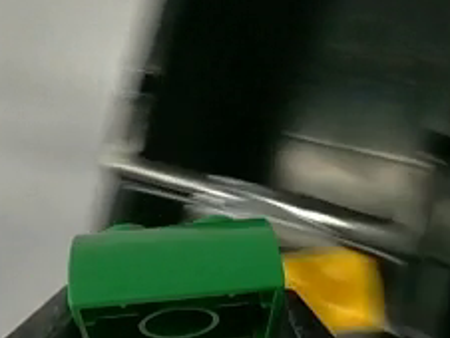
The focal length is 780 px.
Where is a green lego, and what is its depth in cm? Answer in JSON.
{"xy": [178, 305], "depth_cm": 12.3}
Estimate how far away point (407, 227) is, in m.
0.23
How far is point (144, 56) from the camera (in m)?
0.28
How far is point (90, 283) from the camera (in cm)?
12.2
